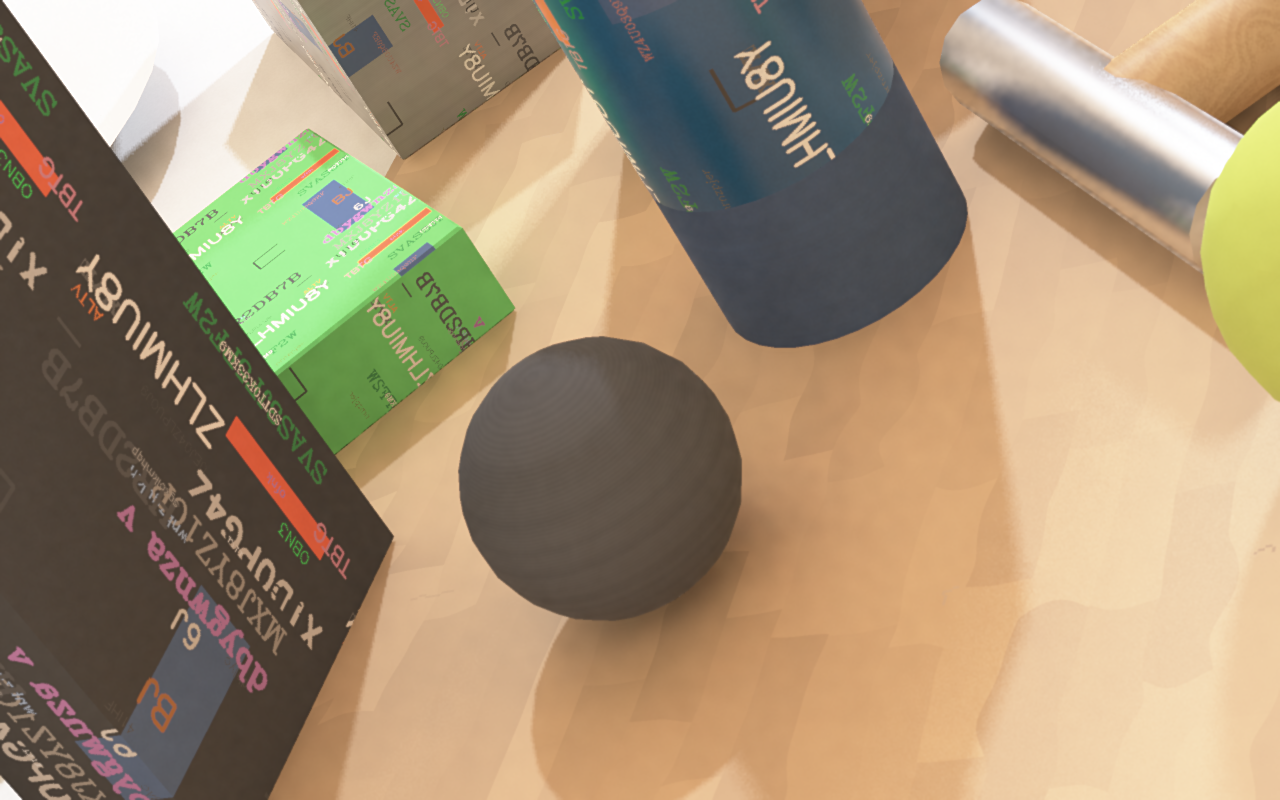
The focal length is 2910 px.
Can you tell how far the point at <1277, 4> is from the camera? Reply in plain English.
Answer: By my estimate, the point at <1277, 4> is 60.6 cm from the camera.
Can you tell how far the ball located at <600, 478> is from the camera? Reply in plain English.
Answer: By my estimate, the ball located at <600, 478> is 55.3 cm from the camera.
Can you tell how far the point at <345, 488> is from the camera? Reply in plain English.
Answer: By my estimate, the point at <345, 488> is 64.2 cm from the camera.
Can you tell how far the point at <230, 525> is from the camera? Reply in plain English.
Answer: By my estimate, the point at <230, 525> is 60.7 cm from the camera.
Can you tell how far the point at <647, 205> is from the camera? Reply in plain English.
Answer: By my estimate, the point at <647, 205> is 71.3 cm from the camera.
